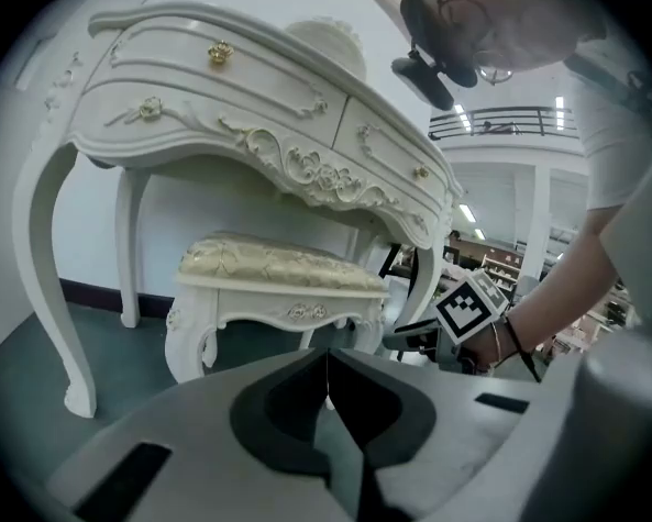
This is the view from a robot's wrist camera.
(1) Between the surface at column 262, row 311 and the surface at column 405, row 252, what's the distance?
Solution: 75.0 cm
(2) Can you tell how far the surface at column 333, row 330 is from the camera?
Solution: 85.8 cm
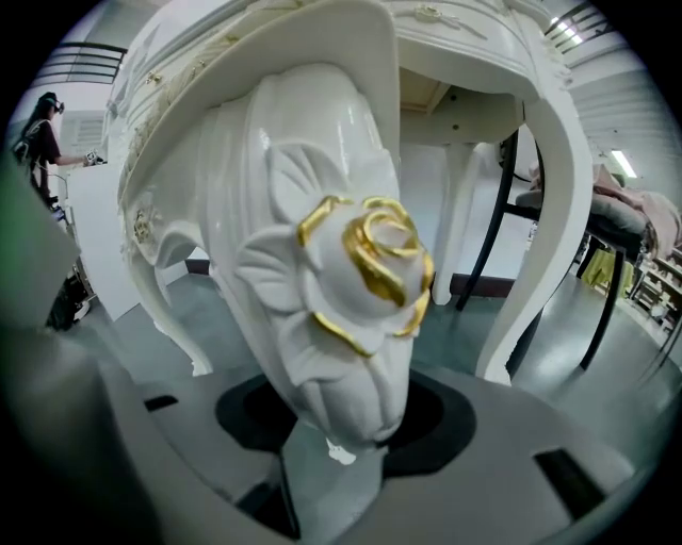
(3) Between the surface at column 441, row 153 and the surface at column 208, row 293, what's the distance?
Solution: 111.7 cm
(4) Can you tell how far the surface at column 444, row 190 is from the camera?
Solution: 46.7 cm
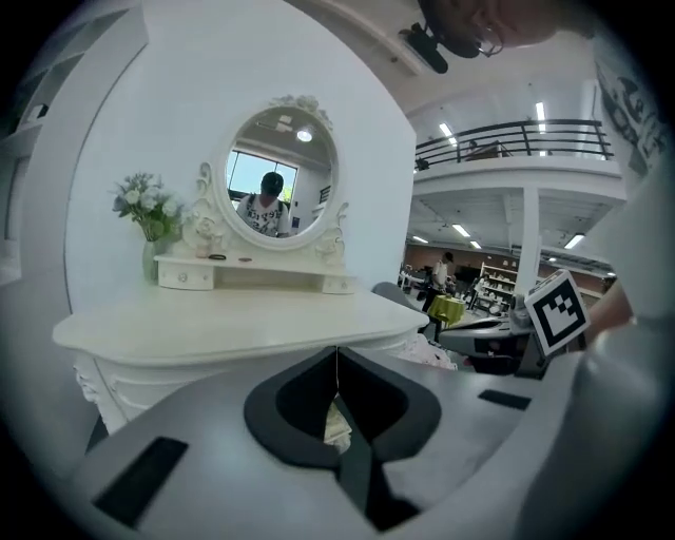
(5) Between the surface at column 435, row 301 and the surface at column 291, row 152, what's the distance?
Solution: 352.0 cm
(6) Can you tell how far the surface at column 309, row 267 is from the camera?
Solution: 62.6 cm
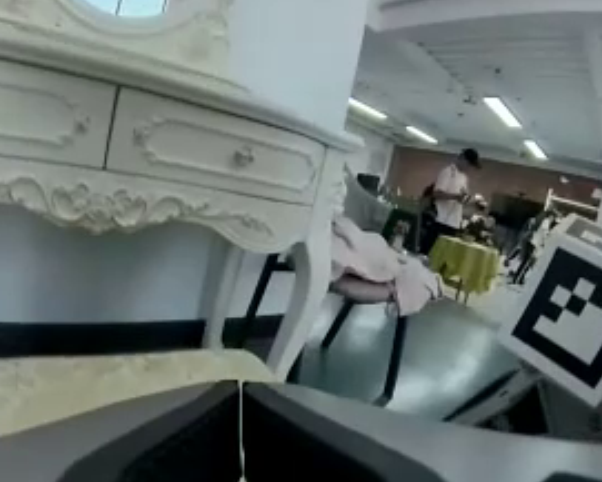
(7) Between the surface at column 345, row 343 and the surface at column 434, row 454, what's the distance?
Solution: 151.7 cm
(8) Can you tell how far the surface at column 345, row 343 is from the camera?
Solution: 152.0 cm
